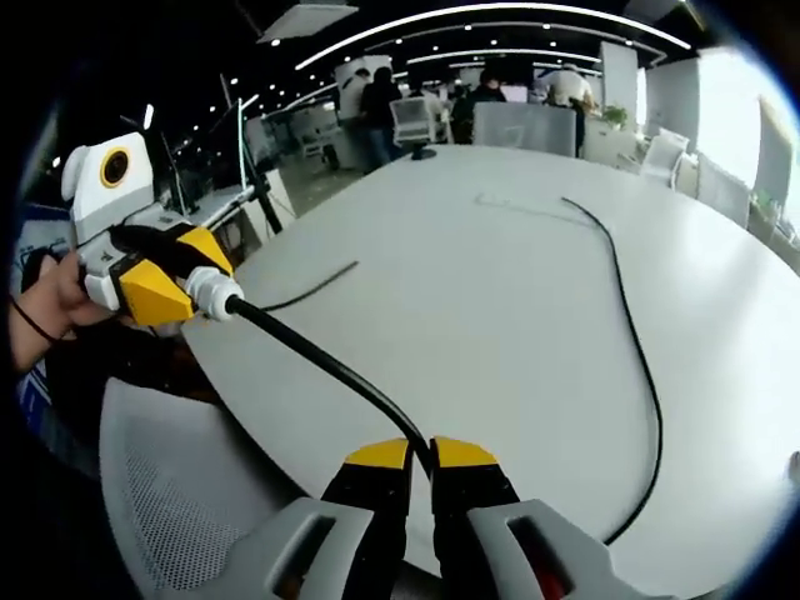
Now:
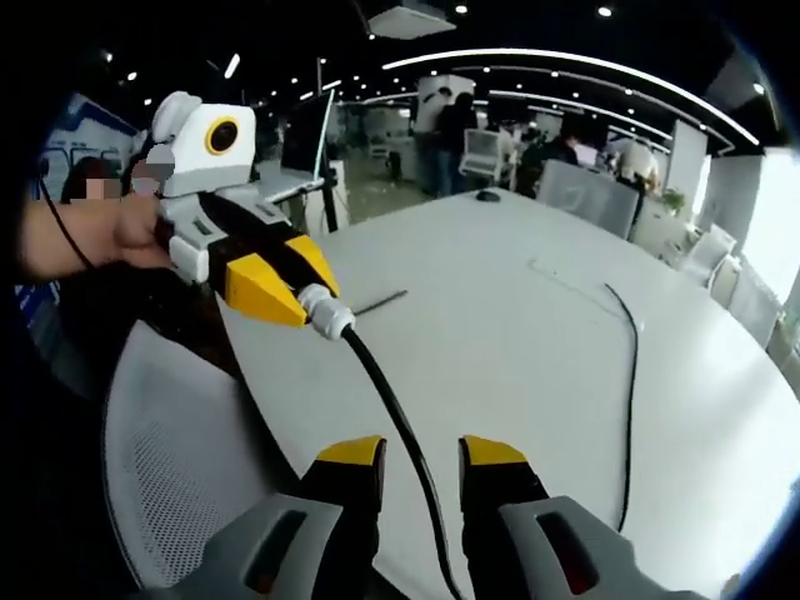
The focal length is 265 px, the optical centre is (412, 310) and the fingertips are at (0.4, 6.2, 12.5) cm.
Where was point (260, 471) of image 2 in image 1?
[262, 490]
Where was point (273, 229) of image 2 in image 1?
[169, 233]
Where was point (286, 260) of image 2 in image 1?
[175, 255]
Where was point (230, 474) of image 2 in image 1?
[233, 501]
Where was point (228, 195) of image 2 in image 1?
[134, 221]
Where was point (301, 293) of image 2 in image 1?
[187, 281]
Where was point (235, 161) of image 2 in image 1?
[133, 187]
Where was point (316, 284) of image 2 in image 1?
[201, 266]
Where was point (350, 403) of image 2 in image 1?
[323, 391]
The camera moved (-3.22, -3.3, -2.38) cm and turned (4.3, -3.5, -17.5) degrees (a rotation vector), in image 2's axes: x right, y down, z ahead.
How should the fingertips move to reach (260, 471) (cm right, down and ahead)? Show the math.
In image 1: (262, 490)
Lens distortion: too large to triangulate
Estimated depth ≈ 22.2 cm
Right of the camera ≈ -17.1 cm
Down from the camera ≈ 18.2 cm
Offset = (right, down, depth) − fingertips = (-17.1, 18.2, 22.2) − (0.4, 6.2, 12.5) = (-17.5, 12.0, 9.7) cm
Would the fingertips close on that exact spot? no
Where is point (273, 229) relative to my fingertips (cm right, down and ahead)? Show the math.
In image 1: (169, 233)
Lens distortion: too large to triangulate
Estimated depth ≈ 14.6 cm
Right of the camera ≈ -8.8 cm
Down from the camera ≈ -5.2 cm
Offset = (right, down, depth) − fingertips = (-8.8, -5.2, 14.6) − (0.4, 6.2, 12.5) = (-9.2, -11.4, 2.1) cm
Would the fingertips close on that exact spot? no
